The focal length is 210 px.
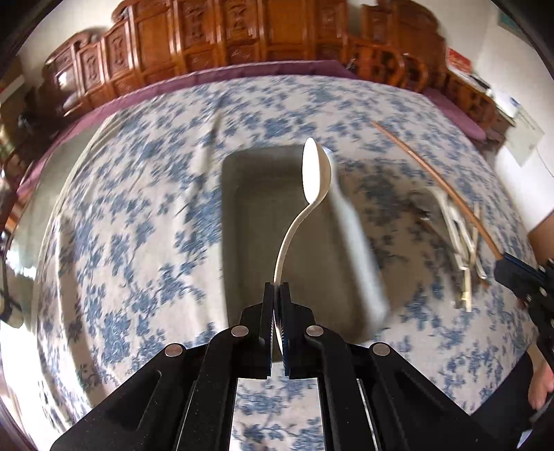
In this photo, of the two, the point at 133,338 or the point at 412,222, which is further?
the point at 412,222

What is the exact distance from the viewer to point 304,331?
0.262ft

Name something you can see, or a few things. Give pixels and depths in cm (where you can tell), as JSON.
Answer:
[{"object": "white spoon", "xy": [313, 173]}, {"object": "grey tray", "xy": [360, 263], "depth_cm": 18.6}]

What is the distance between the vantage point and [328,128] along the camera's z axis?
33.5 cm

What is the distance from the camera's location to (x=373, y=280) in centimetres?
15.8

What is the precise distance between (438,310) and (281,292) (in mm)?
211

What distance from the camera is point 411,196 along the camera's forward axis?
0.265m

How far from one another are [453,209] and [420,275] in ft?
0.430

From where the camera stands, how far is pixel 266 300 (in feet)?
0.338

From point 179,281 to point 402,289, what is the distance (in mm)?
242

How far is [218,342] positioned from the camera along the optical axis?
7.2 centimetres

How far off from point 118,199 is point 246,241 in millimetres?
222

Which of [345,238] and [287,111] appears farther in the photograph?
[287,111]

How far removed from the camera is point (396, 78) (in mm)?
538

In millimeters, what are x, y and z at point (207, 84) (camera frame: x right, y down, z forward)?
(-187, -411, 451)

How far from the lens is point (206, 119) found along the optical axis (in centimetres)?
35.0

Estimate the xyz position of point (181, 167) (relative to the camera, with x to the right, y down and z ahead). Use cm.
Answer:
(-14.3, -10.4, 28.8)

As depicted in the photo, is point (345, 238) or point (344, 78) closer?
point (345, 238)
